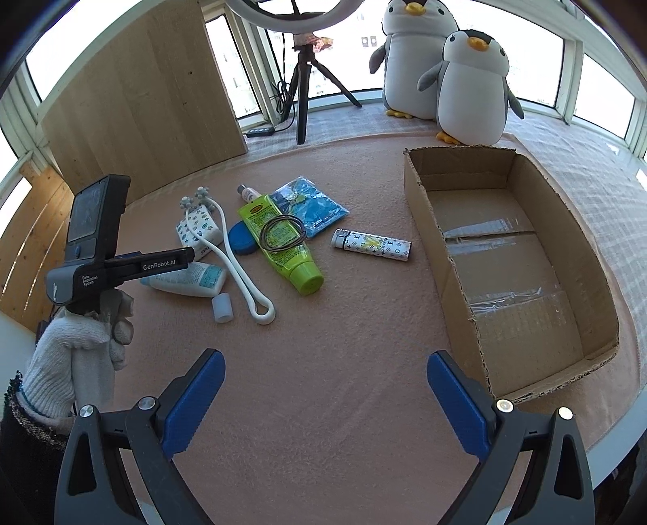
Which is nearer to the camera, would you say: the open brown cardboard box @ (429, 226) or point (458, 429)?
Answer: The nearer one is point (458, 429).
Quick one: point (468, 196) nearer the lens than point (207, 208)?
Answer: Yes
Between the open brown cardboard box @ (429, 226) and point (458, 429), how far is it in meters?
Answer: It comes to 0.172 m.
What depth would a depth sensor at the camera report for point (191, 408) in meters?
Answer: It's about 0.072 m away.
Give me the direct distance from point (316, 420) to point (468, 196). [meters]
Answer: I get 0.302 m.
